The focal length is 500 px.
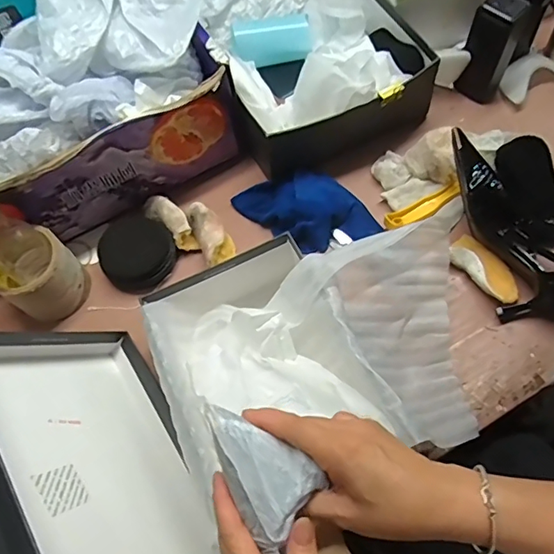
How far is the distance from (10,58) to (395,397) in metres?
0.556

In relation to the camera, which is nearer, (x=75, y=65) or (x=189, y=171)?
(x=75, y=65)

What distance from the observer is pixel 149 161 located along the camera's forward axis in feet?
2.114

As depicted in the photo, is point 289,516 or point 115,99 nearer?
point 289,516

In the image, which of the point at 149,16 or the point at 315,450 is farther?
the point at 149,16

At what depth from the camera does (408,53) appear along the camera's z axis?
685 mm

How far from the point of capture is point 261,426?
0.348 metres

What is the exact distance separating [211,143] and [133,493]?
431 mm

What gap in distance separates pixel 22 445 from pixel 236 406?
18.9 cm

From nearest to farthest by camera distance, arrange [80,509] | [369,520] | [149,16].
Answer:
[369,520] < [80,509] < [149,16]

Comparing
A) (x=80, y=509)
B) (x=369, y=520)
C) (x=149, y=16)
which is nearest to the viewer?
(x=369, y=520)

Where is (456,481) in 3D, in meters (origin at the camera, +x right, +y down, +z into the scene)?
(0.120, 0.137, 0.317)

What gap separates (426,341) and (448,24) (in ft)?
1.656

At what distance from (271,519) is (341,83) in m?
0.480

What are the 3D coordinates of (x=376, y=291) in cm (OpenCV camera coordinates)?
(10.9, 1.6, 53.8)

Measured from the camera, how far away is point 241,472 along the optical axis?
1.064 feet

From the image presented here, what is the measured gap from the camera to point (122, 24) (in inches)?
24.14

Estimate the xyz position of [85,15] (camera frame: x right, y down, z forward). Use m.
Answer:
(-0.214, -0.293, 0.610)

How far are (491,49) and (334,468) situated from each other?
595 millimetres

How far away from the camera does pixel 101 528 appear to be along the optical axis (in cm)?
44.2

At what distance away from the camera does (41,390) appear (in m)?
0.510

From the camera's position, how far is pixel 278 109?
0.669 metres

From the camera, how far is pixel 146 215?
677mm
